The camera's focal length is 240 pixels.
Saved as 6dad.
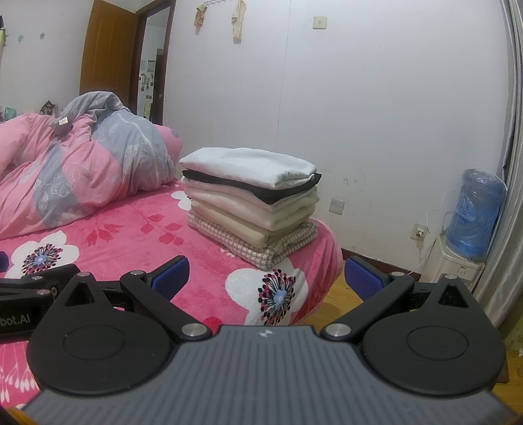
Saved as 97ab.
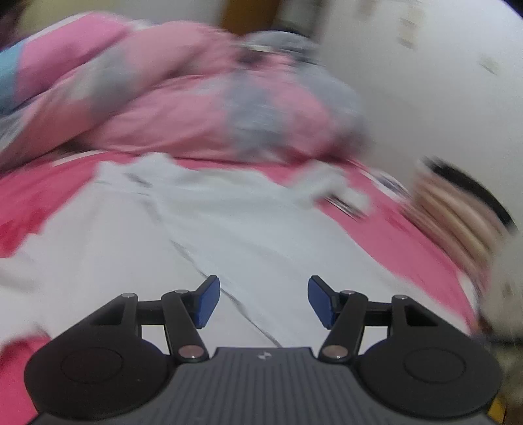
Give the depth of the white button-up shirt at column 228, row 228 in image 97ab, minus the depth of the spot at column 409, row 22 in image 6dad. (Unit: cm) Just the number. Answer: -53.3
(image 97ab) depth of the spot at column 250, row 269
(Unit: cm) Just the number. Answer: 29.2
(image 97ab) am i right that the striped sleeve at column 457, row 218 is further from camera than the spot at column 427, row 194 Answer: no
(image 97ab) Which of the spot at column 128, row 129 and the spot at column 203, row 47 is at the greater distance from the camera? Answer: spot at column 203, row 47
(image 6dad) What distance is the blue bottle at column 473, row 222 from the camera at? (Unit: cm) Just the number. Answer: 77.8
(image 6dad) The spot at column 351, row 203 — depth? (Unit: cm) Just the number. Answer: 135.8
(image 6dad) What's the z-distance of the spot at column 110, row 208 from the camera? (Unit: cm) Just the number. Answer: 68.5
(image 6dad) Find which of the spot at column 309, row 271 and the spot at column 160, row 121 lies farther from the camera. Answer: spot at column 160, row 121
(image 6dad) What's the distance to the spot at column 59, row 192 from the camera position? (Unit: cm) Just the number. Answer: 52.7
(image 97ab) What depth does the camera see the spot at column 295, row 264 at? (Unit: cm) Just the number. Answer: 31.5
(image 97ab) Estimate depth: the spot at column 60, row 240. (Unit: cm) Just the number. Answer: 22.6
